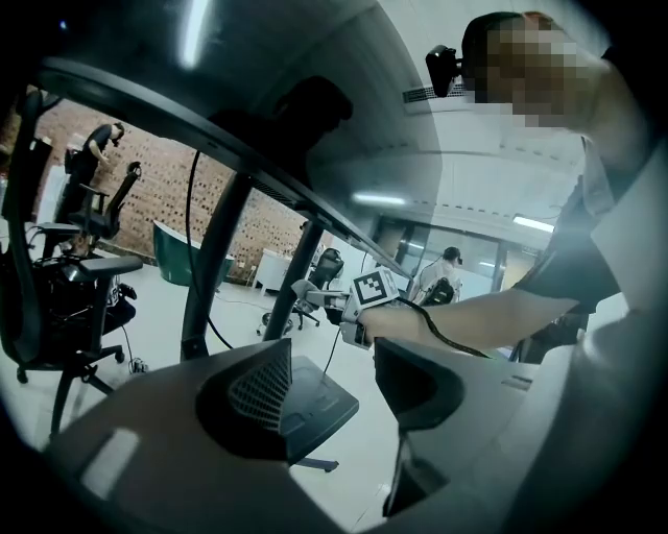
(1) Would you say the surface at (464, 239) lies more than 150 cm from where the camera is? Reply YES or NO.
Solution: YES.
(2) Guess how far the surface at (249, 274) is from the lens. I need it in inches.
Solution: 115.3 in.
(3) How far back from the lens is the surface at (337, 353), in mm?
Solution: 1760 mm.
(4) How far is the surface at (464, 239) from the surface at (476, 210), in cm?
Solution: 67.8 cm.
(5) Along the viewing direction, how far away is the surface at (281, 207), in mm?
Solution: 3041 mm.
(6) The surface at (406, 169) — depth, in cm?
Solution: 37.5 cm.
